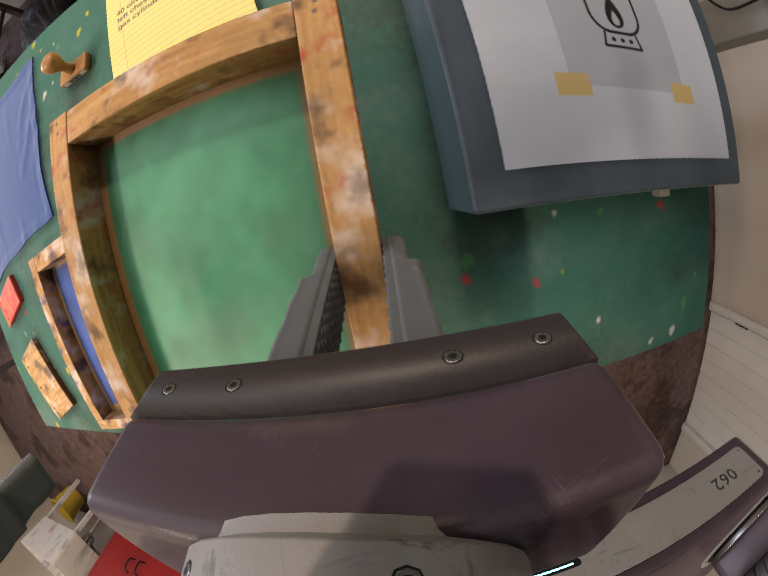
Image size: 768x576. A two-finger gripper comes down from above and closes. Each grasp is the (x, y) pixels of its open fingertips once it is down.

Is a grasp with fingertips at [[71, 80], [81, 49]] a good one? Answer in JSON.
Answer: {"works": false, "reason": "misses"}

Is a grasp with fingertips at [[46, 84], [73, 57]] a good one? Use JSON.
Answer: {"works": true}

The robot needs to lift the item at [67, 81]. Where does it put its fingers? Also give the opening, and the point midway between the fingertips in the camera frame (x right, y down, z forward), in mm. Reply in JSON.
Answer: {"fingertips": [[45, 77], [74, 50]], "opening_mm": 71, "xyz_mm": [-438, -302, 222]}

